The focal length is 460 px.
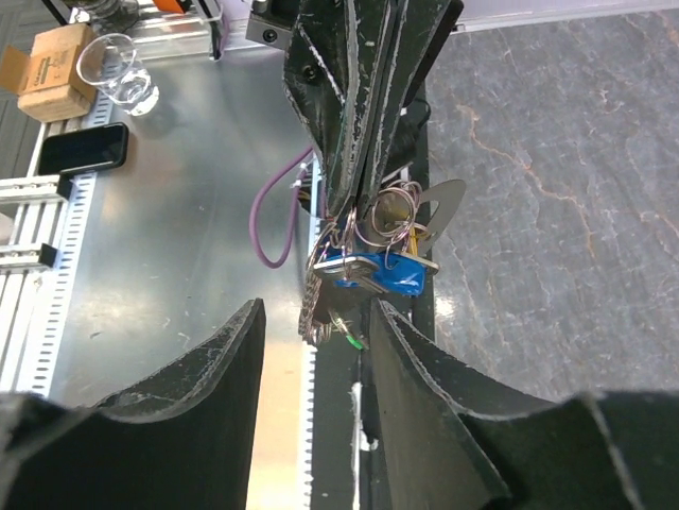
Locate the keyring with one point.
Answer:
(384, 209)

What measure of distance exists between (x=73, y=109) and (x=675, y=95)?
84.9cm

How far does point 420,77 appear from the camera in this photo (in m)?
0.178

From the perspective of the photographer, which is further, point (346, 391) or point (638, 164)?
point (638, 164)

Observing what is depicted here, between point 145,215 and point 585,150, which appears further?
point 145,215

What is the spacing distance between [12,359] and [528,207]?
0.705 meters

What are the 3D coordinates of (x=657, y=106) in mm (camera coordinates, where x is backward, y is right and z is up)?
(-585, 400, 186)

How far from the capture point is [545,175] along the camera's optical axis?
577 mm

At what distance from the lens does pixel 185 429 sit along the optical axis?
2.39 inches

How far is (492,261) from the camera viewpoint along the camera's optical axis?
0.551 meters

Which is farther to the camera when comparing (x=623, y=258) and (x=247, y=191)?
(x=247, y=191)

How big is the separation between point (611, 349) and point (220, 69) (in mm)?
656

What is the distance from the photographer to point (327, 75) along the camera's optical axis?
17.5 centimetres

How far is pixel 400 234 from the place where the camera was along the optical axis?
0.521ft

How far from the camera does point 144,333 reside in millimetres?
583

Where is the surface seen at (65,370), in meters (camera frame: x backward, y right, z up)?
(-0.583, -0.360, -0.151)

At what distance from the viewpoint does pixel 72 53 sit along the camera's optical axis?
0.695m

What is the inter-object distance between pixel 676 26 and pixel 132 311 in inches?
32.13
